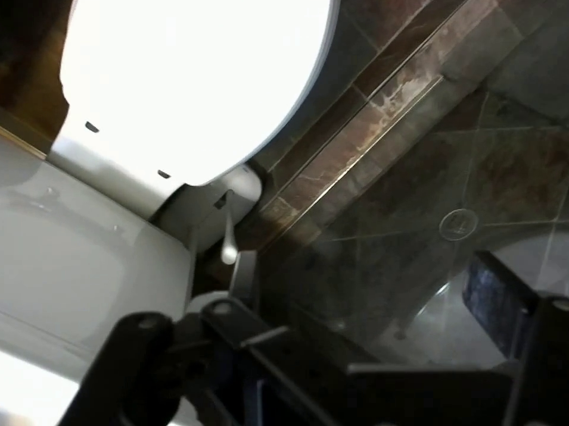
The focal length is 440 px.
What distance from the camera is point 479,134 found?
3.690 feet

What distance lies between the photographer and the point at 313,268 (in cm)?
126.3

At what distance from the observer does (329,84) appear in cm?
109.1

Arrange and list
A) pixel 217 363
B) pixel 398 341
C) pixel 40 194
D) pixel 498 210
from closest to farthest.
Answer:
pixel 217 363 → pixel 40 194 → pixel 498 210 → pixel 398 341

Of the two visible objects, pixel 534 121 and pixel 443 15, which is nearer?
pixel 443 15

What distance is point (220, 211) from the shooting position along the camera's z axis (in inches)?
42.84

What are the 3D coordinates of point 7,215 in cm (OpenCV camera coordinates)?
(-37.1, 0.3, 58.6)

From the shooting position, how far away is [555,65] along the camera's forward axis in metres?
1.031

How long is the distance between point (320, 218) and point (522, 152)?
570mm

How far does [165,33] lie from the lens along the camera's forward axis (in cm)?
63.5

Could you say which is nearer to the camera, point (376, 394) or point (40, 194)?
point (376, 394)

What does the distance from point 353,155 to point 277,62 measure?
1.256ft

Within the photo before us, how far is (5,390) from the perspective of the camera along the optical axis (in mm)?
441

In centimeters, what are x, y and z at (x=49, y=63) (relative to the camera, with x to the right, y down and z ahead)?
(-54.1, -34.5, 101.0)

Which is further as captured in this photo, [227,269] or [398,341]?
[398,341]

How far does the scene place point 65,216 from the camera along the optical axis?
659 mm

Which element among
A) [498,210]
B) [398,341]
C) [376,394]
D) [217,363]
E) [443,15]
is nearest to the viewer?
[376,394]

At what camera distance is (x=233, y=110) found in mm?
698

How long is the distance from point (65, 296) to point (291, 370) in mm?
549

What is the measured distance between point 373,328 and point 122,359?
1385mm

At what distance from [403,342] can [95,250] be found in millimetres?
1110

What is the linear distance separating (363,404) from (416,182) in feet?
3.812

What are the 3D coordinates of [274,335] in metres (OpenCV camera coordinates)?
(-0.002, 0.028, 0.098)
